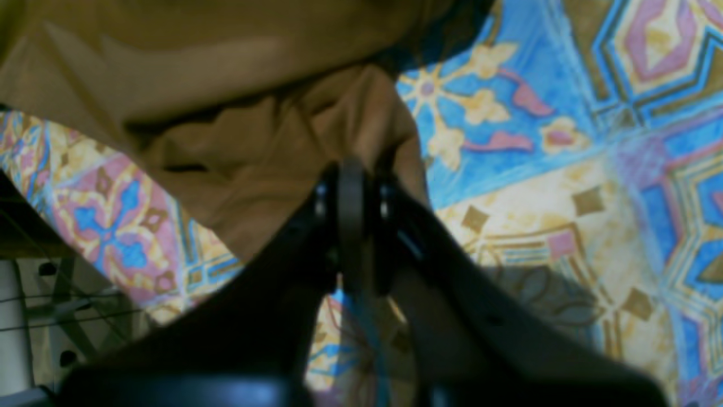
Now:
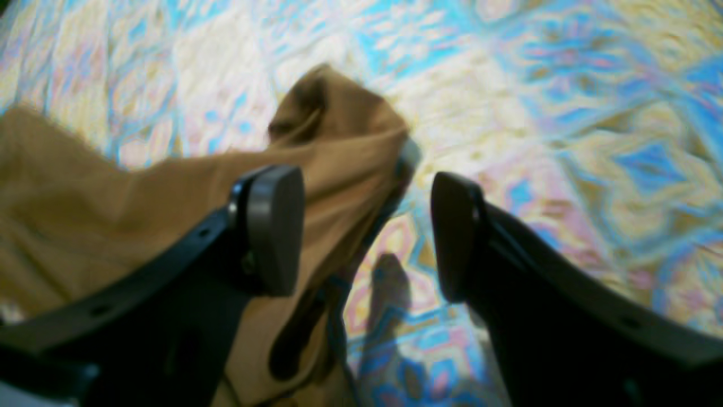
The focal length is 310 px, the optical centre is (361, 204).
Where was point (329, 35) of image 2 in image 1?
out of view
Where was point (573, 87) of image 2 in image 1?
out of view
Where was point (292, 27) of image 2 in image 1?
out of view
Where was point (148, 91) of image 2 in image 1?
out of view
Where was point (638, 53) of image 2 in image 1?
out of view
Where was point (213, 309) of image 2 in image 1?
on the gripper
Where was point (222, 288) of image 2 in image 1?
on the gripper
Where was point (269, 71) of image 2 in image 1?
out of view
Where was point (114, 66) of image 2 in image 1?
out of view
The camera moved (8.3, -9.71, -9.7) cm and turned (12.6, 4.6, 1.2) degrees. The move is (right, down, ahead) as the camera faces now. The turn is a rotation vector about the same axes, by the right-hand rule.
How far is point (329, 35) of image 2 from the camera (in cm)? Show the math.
In image 1: out of view, so can't triangulate
Depth by eye ≈ 27.4 cm
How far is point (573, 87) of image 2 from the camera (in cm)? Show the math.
In image 1: out of view, so can't triangulate
Depth by eye ≈ 20.9 cm
